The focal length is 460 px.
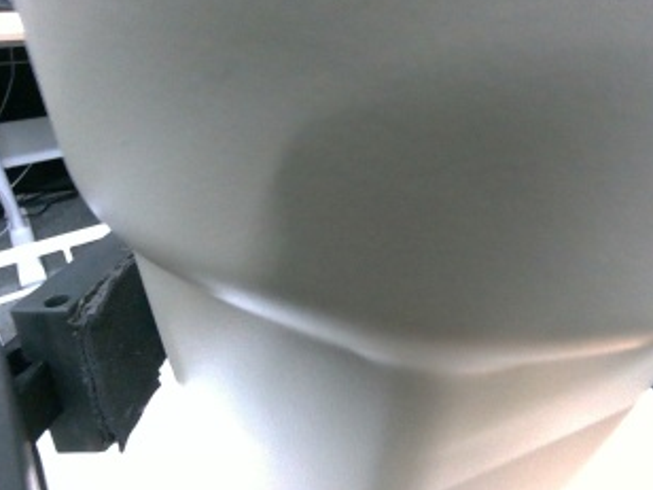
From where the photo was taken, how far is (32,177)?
187.0 cm

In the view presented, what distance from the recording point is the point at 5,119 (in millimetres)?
1725

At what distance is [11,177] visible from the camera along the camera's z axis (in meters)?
1.812

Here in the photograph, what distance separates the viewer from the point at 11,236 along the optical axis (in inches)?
63.99

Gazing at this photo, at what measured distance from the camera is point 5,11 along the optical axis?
1.345 m

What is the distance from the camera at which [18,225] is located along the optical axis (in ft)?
5.259

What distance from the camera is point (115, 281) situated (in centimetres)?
7.7

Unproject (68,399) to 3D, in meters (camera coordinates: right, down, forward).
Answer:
(-0.040, 0.024, 0.075)

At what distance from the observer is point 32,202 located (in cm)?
185.0

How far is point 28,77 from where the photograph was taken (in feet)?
5.662

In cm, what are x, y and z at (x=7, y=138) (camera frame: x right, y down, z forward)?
(-106.0, -35.4, 158.9)
